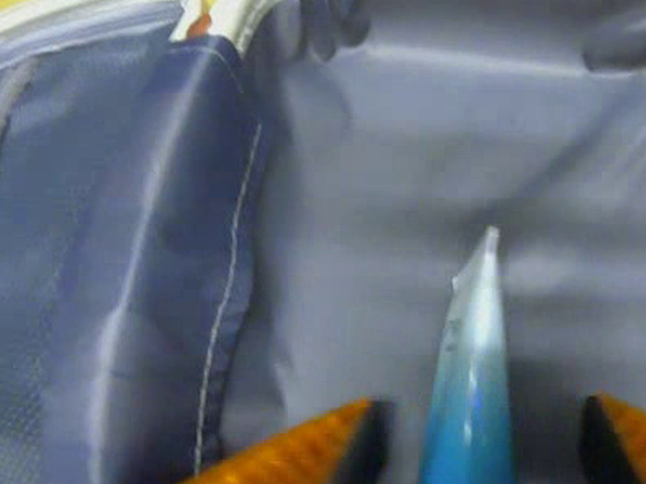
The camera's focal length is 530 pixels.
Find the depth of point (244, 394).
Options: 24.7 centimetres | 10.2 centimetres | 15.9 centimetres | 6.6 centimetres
15.9 centimetres
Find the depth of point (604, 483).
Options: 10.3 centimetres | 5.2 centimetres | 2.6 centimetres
10.3 centimetres
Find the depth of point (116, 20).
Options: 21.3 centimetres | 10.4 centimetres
21.3 centimetres
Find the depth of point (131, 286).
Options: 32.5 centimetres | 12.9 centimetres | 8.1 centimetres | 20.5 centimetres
12.9 centimetres
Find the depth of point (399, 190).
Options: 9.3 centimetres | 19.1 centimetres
19.1 centimetres
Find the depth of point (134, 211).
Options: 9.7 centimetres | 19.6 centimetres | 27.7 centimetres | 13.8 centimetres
13.8 centimetres
